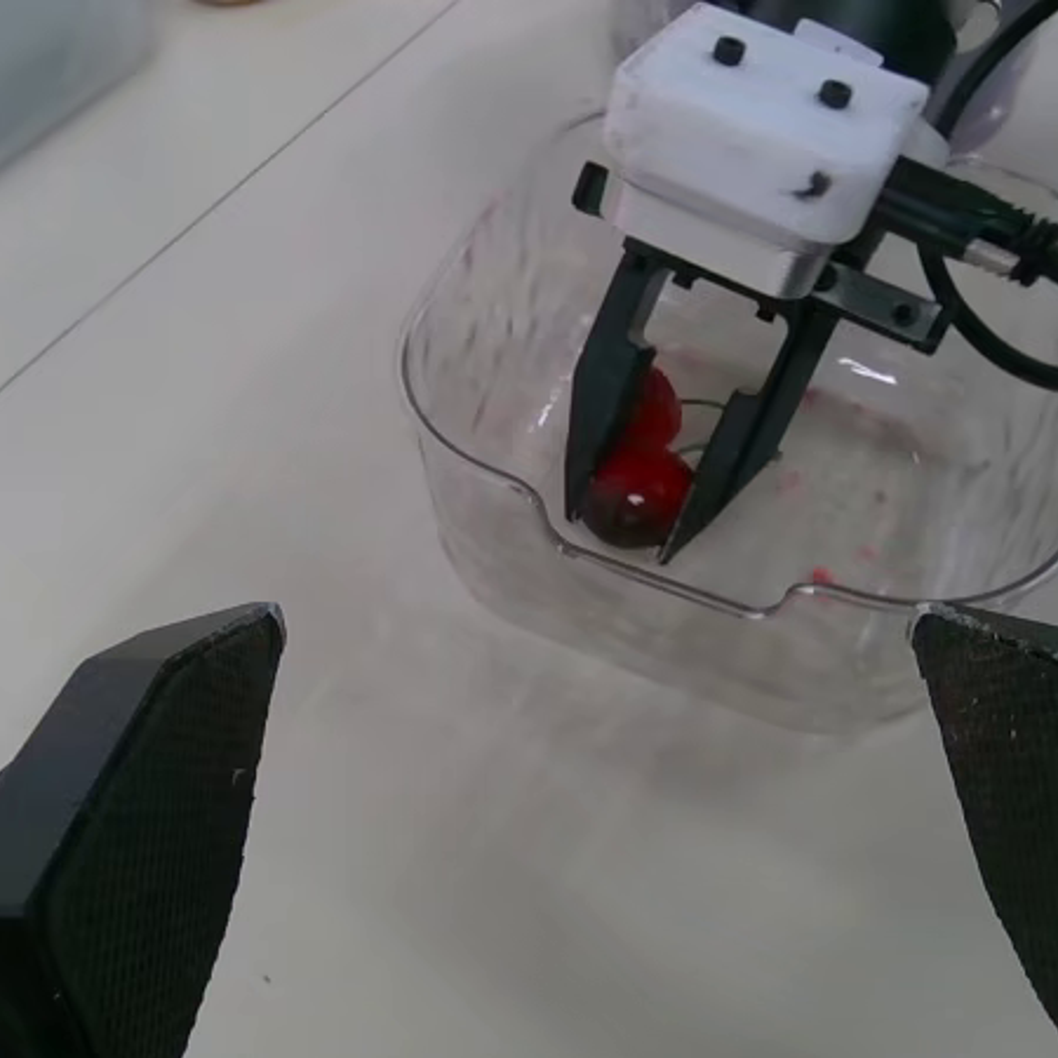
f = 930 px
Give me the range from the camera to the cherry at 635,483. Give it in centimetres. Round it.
24
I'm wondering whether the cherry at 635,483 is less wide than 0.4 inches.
No
